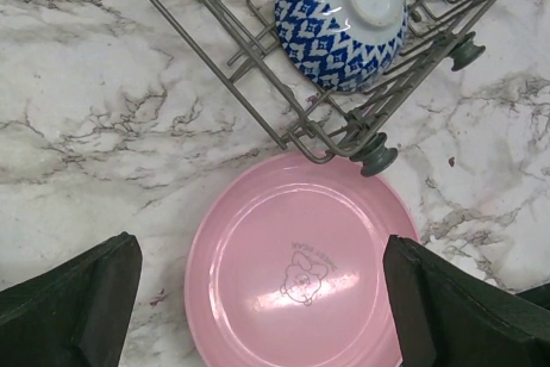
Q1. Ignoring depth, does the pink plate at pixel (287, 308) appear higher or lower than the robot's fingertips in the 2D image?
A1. lower

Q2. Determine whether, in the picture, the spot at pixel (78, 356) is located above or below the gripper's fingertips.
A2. below

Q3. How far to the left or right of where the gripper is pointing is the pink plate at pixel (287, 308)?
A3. right by 0.4 in

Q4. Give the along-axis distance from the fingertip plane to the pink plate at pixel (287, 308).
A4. 3.3 in

